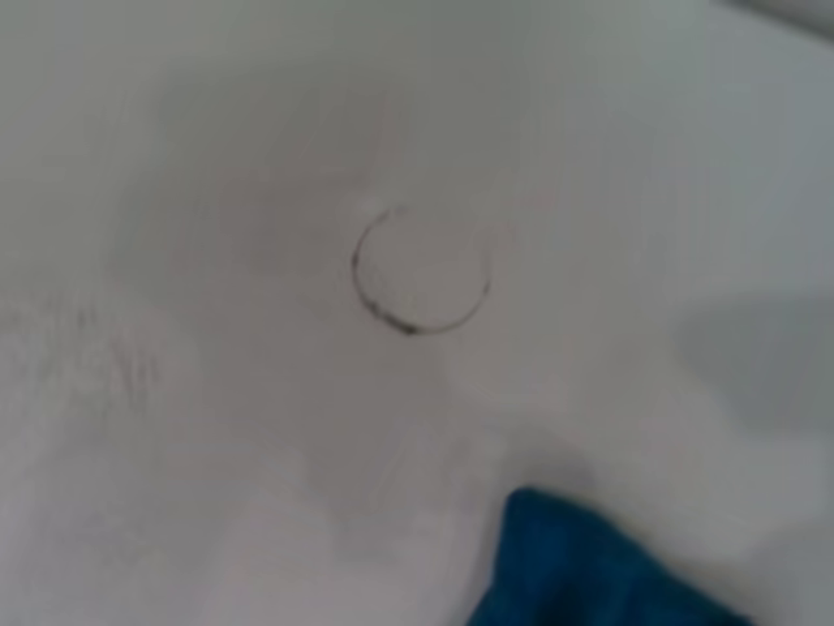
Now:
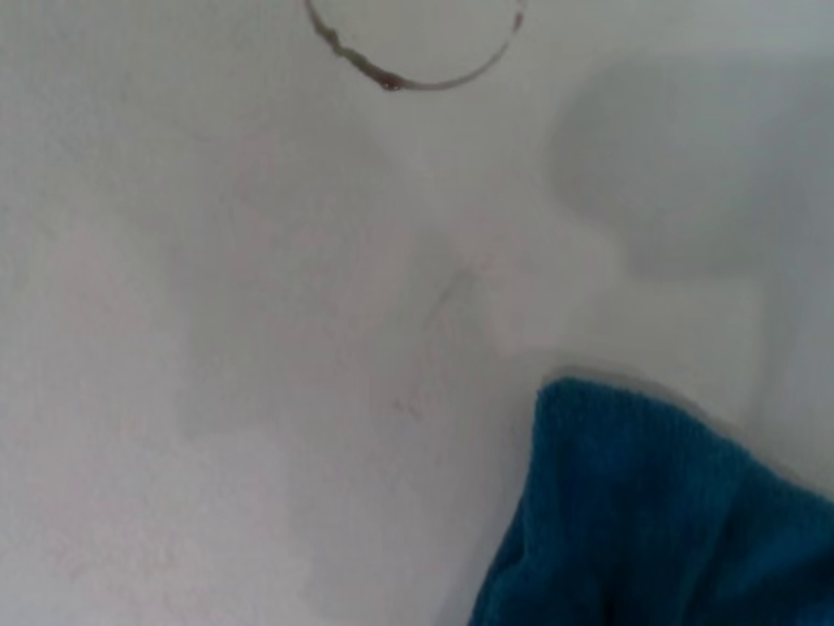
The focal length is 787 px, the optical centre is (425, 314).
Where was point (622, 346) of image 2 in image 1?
[591, 477]
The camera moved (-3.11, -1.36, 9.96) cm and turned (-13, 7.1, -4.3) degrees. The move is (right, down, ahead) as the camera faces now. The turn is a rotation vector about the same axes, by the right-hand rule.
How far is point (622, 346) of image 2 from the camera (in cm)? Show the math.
Match in image 1: (591, 477)
Lens distortion: small
With the camera's turn undone = (591, 477) rotated by (13, -7.1, 4.3) degrees = (483, 303)
Shift in x = 483 - 622 = -139 px
Pixels from centre = 483 - 425 = 58 px
Depth = (focal length * move right - pixels from centre * move ahead) / shift = (787 * (-3.11) - 58 * 9.96) / (-139) = (-2447.57 - 577.68) / (-139) = -3025.25 / (-139) = 21.8 cm
